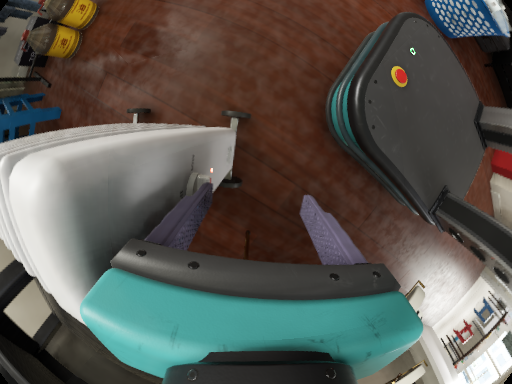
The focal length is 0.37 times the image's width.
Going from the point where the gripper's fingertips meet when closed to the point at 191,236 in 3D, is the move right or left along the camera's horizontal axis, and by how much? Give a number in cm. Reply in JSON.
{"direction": "left", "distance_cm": 5.1}

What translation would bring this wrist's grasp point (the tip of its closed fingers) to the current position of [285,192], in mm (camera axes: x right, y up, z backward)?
(101, 6, -443)

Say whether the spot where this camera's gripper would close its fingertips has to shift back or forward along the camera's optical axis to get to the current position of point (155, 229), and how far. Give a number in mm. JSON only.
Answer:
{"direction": "back", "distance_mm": 106}

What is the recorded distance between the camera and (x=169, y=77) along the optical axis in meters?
0.525

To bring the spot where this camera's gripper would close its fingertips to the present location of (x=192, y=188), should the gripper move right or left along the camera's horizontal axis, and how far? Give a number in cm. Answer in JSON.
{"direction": "left", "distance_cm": 6.9}

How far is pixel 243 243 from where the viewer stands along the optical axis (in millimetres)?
730

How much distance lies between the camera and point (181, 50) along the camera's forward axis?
0.491 meters

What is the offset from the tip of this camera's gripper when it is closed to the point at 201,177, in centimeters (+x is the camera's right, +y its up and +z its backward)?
(-6.2, 2.4, 0.8)

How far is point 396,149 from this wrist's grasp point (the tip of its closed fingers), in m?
0.339

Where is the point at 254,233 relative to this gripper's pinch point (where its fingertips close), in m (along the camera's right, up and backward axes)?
(-0.008, -0.151, -0.504)

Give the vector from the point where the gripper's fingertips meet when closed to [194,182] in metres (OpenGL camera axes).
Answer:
(-0.068, 0.018, 0.014)

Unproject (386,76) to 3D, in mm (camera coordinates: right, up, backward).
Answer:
(270, 239, -273)

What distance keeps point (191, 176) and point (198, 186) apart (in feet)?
0.046

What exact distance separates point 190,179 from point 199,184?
0.012 metres

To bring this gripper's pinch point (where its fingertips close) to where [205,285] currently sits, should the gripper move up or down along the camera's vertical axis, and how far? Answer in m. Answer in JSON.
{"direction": "down", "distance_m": 0.025}

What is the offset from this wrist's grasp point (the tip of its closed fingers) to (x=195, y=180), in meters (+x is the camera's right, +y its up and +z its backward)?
(-0.067, 0.020, 0.012)

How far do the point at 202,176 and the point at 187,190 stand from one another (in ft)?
0.074

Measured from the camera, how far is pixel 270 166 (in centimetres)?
62.3

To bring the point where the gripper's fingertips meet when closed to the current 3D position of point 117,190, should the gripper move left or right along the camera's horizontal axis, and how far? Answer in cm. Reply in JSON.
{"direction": "left", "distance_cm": 7.6}

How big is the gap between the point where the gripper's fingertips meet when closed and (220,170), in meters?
0.189
